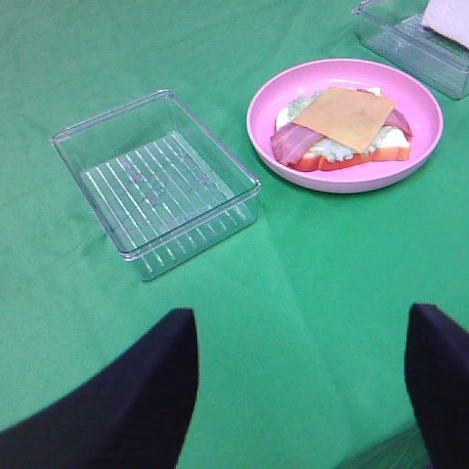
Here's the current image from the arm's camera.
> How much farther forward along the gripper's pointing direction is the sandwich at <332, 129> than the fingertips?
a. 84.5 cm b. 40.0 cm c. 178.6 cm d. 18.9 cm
b
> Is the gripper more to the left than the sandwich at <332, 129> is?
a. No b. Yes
b
